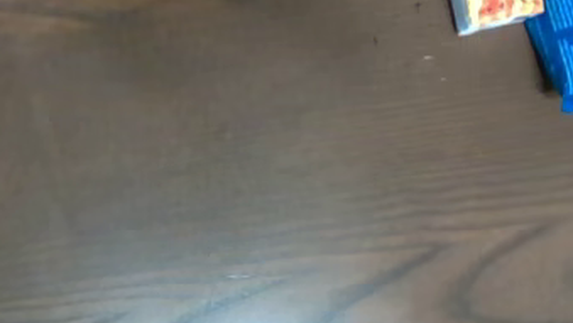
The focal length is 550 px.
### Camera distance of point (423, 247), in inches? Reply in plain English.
Point (423, 247) sits 15.0 in from the camera.

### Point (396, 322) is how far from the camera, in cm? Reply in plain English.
The estimated depth of point (396, 322) from the camera is 37.4 cm.

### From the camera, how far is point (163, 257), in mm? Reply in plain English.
Seen from the camera, point (163, 257) lies at a depth of 347 mm.

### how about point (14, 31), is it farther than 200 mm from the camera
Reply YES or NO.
YES

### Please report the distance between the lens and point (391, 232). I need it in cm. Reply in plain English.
Looking through the camera, point (391, 232) is about 37.6 cm away.

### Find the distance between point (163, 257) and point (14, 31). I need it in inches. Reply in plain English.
As the crow flies, point (163, 257) to point (14, 31) is 6.6 in.

